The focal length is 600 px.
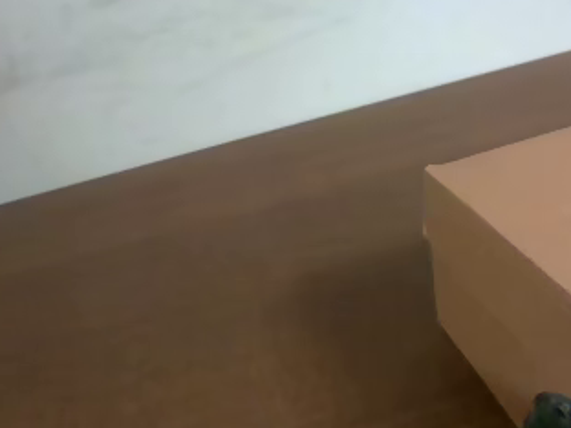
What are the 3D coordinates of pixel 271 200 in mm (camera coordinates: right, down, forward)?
(-13, -12, 508)

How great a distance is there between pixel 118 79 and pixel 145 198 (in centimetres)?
12.7

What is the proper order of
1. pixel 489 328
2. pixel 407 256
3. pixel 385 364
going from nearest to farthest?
pixel 489 328
pixel 385 364
pixel 407 256

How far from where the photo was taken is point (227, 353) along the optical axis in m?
0.358

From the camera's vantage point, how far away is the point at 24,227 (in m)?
0.558

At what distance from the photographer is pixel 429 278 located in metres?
0.383

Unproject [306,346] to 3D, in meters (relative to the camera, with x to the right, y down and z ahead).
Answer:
(0.012, 0.078, 0.351)

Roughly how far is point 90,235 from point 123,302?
122mm

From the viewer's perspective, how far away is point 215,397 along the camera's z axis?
33.0 centimetres

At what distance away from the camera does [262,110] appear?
2.065ft

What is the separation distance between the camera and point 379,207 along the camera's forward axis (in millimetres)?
466

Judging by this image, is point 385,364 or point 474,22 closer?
point 385,364

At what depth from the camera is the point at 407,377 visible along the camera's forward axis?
31.8 cm

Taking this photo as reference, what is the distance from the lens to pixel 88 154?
616 mm

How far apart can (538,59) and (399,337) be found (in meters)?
0.441

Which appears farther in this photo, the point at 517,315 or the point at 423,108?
the point at 423,108

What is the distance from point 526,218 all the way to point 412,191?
9.19 inches

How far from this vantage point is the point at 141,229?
0.509 meters

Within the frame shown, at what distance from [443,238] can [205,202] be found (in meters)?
0.280

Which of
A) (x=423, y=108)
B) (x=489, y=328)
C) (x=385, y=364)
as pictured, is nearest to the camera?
(x=489, y=328)

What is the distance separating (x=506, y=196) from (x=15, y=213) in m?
0.499

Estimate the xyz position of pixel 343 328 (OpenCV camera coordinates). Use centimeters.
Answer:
(3.4, 6.8, 35.9)

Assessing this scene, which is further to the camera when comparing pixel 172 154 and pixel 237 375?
pixel 172 154
